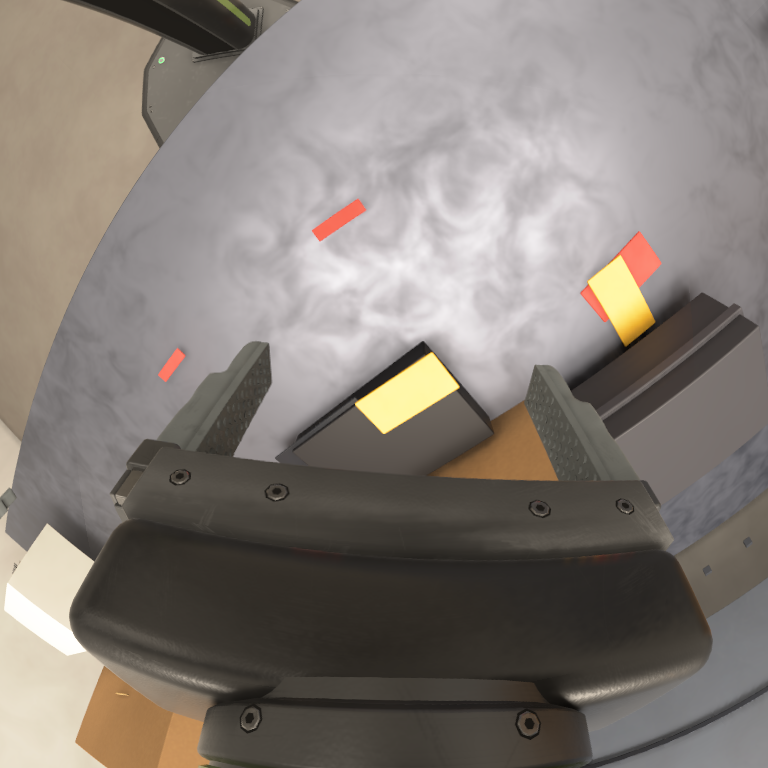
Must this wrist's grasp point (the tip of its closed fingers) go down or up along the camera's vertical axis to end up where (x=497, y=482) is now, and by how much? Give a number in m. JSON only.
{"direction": "down", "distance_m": 0.025}

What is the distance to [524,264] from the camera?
1.212 feet

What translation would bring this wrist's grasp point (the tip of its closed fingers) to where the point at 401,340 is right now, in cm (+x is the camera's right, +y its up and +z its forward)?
(1.1, 4.2, 25.4)

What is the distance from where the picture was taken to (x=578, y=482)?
0.077 m

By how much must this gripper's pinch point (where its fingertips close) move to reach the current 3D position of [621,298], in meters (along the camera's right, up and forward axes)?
(0.253, 0.089, 0.209)

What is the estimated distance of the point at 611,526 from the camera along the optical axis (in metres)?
0.065

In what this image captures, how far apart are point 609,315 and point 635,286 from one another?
4.6cm

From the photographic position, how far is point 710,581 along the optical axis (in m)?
1.647

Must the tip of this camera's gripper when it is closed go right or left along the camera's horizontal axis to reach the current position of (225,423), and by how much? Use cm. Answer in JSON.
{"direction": "left", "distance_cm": 5.7}

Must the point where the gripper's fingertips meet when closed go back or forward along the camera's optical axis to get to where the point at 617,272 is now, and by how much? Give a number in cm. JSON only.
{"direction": "forward", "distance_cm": 19.5}

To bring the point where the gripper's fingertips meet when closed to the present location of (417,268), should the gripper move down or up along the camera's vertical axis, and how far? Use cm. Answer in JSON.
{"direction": "up", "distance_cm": 11.0}

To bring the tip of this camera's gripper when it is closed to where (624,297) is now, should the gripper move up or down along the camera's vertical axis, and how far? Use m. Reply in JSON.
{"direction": "up", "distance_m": 0.091}

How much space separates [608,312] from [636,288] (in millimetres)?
44

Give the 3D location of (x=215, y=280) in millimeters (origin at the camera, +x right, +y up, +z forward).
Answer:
(-182, 112, 390)

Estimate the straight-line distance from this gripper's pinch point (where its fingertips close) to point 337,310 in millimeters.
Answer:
257

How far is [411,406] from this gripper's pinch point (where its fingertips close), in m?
0.253

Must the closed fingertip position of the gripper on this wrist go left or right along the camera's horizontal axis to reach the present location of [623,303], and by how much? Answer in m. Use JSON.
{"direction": "right", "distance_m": 0.257}

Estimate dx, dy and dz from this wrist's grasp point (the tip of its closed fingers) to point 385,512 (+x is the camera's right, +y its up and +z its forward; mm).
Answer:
(-7, -27, -95)

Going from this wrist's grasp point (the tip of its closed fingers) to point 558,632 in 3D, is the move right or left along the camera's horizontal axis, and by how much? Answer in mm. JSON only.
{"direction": "right", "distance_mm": 18}

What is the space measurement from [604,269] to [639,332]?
0.094m
